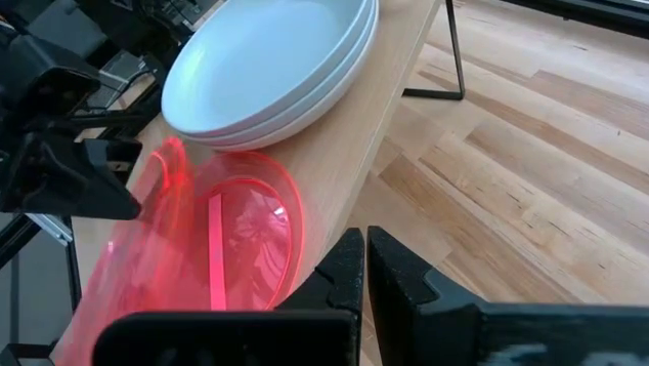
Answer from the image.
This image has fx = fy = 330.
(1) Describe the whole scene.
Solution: A stack of white dishes sits on a light wooden table beside translucent pinkish-red plastic ware. Black gripper parts are visible at the bottom edge, and more black equipment is at the left. A wood-plank floor can be seen to the right.
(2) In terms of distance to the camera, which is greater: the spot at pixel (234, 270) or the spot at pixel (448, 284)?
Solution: the spot at pixel (234, 270)
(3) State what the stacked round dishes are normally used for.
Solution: They are normally used for serving or holding food.
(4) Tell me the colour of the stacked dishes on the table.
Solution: The stacked dishes are white.
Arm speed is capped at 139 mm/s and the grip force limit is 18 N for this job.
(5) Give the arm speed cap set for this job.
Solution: The arm speed cap is 139 mm/s.
